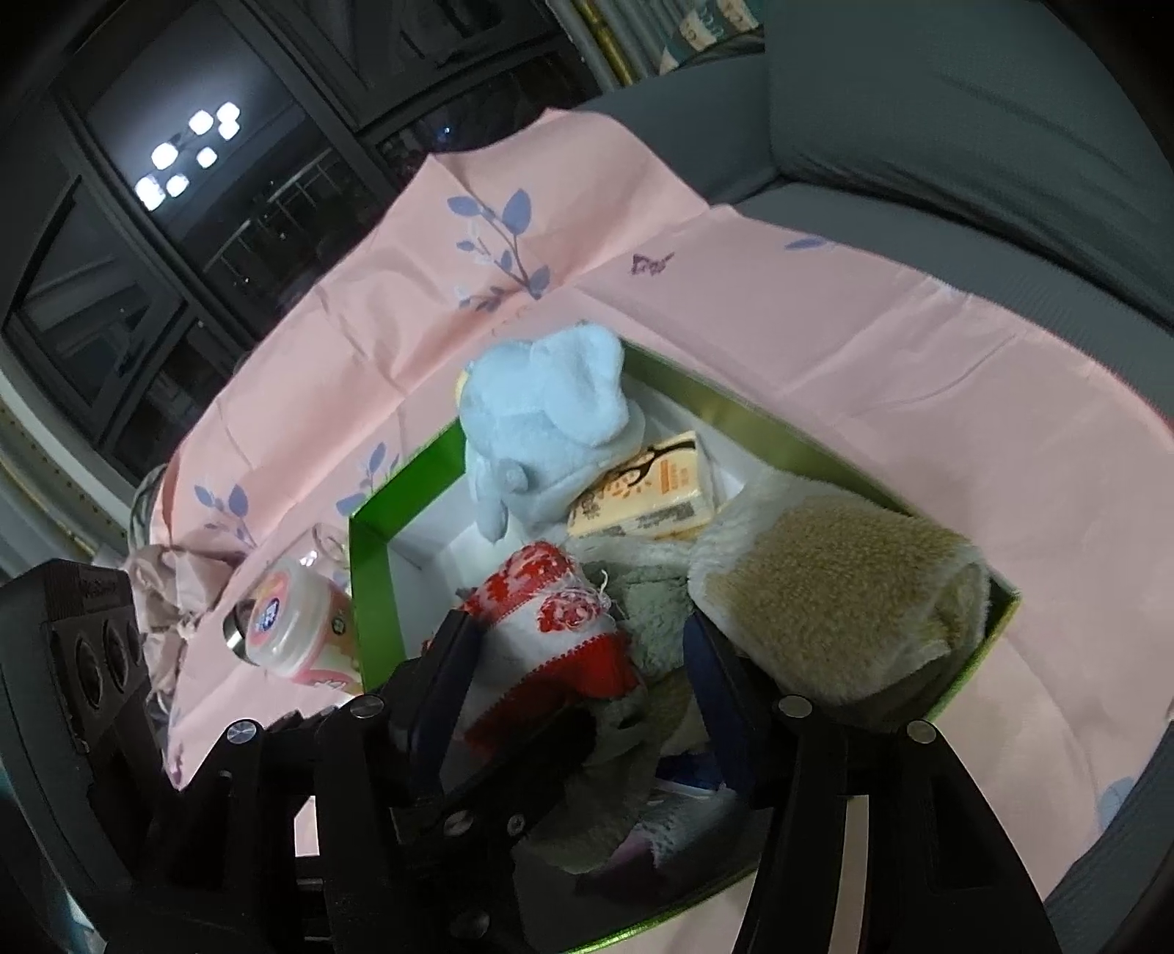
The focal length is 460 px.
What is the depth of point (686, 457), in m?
0.222
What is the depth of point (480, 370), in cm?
22.8
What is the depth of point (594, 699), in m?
0.114
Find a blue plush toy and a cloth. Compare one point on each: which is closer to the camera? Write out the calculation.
Blue plush toy: at (548, 419), depth ≈ 21.0 cm
Cloth: at (858, 604), depth ≈ 8.8 cm
Comparison: 8.8 < 21.0
Closer: cloth
